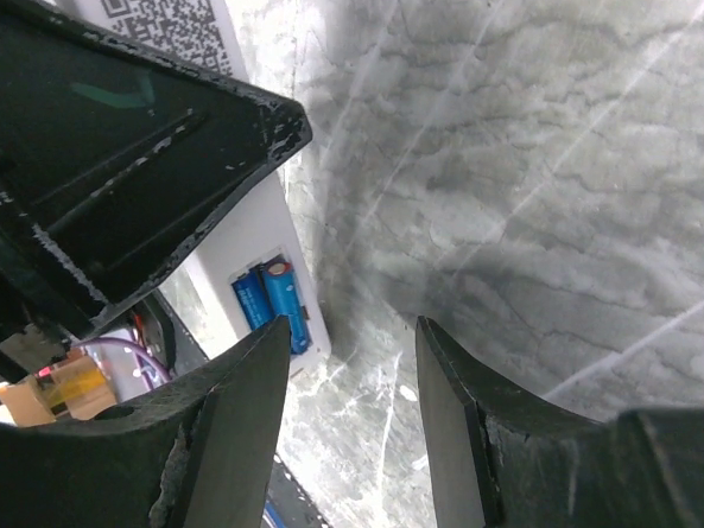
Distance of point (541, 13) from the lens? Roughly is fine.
Somewhere near 10 cm.
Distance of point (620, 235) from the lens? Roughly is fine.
Somewhere near 10 cm.
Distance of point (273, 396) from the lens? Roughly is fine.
Somewhere near 12 cm.
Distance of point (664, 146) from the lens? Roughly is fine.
Somewhere near 8 cm.
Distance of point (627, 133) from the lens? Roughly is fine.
Somewhere near 9 cm.
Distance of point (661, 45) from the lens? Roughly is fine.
Somewhere near 8 cm.
